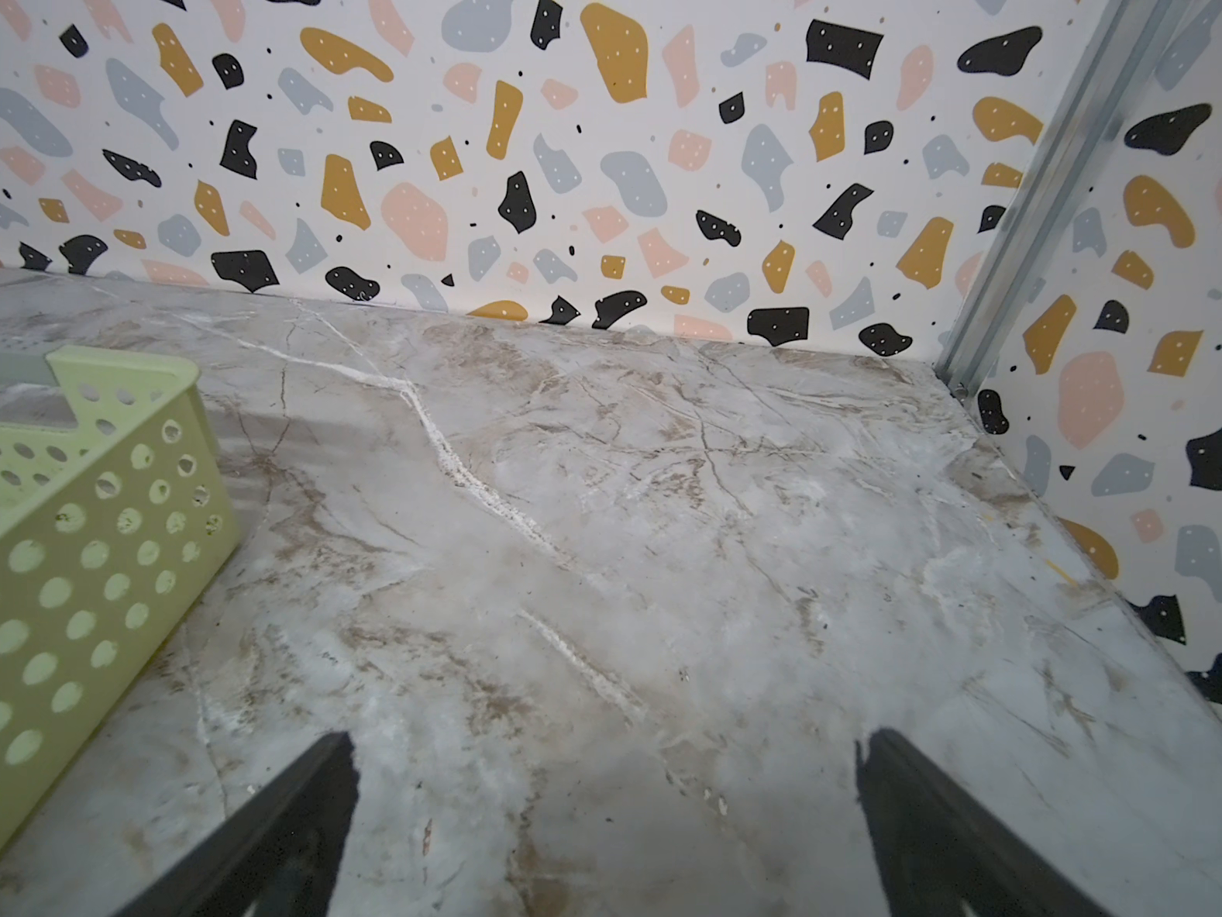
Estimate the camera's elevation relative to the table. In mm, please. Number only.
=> 194
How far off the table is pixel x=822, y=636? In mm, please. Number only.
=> 0
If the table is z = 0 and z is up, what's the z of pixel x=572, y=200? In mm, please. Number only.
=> 83
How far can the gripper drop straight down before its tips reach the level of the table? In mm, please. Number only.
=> 97
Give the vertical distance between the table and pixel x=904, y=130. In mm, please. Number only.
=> 151
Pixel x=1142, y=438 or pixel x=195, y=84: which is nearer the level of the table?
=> pixel x=1142, y=438
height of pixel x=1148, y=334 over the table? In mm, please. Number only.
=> 75
